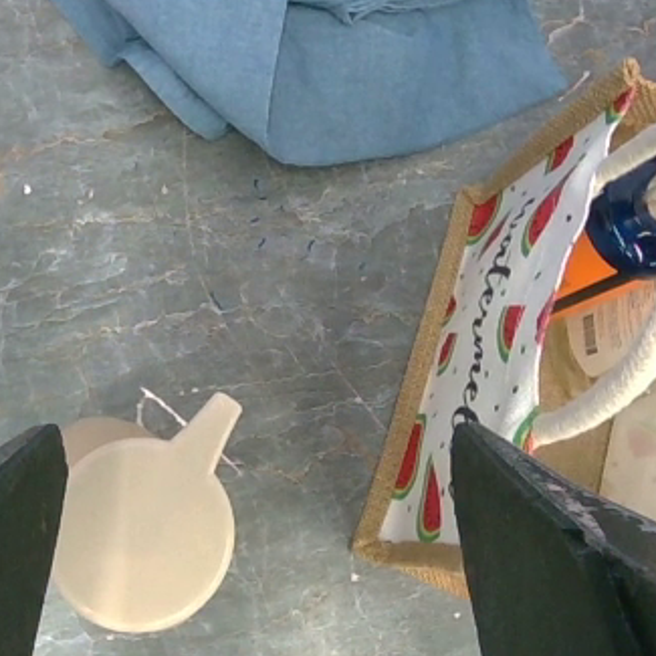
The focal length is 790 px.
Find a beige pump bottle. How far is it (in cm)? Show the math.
Position in the image: (144, 531)
Opposite edges: (139, 631), (149, 432)
Size in the image = √((149 − 139)² + (631 − 432)²) = 199 px
Actual size ≈ 4.9 cm
Distance = focal length × actual size ÷ size in the image = 790 × 4.9 ÷ 199 = 19.5 cm
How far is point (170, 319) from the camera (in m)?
0.42
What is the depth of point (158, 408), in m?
0.41
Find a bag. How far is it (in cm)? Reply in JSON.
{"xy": [467, 372], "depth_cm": 36.5}
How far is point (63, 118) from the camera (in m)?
0.43
